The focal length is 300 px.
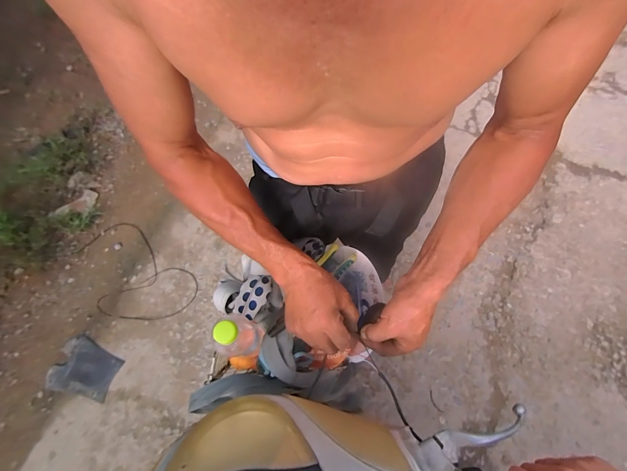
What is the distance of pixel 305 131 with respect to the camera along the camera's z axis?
337 mm

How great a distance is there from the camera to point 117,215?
1626 mm

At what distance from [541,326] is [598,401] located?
312 millimetres

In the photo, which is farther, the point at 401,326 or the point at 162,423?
the point at 162,423

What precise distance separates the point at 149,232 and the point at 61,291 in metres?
0.490

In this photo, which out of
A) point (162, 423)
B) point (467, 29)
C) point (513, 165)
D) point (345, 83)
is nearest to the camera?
point (467, 29)

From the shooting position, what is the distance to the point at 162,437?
3.893 ft

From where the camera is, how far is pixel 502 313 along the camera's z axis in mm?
1318

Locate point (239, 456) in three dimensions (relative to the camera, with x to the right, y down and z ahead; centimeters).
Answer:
(-7.2, 21.5, 29.0)

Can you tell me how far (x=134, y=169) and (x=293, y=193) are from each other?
164.4 cm

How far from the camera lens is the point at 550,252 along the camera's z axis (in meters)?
1.421

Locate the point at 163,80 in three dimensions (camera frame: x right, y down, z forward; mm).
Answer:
(-140, -144, 277)

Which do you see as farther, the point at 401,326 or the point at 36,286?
the point at 36,286

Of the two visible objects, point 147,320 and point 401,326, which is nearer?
point 401,326

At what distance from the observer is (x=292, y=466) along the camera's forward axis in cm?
27.3

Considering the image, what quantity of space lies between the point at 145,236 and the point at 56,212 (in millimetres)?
470

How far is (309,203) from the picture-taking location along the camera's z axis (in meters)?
0.450

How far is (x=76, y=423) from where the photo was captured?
1.244 metres

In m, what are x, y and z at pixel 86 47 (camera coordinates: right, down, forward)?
(-0.196, -0.162, 0.257)

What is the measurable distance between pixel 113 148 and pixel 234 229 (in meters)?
1.807

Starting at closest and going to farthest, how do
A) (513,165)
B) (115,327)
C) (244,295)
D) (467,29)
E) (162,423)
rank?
(467,29) < (513,165) < (244,295) < (162,423) < (115,327)

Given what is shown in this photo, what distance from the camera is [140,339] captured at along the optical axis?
1.352m

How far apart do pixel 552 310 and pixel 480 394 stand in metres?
0.512
